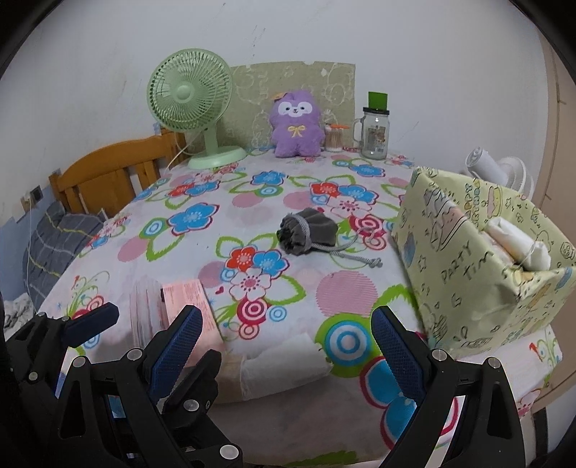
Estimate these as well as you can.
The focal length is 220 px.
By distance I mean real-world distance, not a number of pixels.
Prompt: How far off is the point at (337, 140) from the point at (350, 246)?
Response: Around 450 mm.

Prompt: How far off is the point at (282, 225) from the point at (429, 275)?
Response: Around 159 mm.

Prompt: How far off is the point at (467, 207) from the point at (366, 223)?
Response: Around 141 mm.

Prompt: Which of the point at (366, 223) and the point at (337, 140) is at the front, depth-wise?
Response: That's the point at (366, 223).

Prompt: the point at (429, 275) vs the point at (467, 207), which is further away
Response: My answer is the point at (467, 207).

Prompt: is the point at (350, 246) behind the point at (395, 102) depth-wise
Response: no

